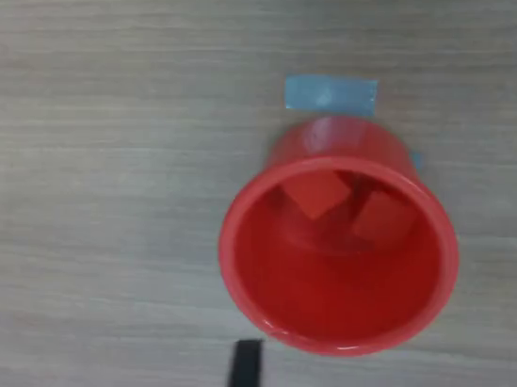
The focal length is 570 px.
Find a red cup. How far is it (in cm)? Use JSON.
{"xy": [339, 249], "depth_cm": 30.5}
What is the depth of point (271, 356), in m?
0.351
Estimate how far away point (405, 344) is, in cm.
33.6
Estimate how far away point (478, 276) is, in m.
0.312
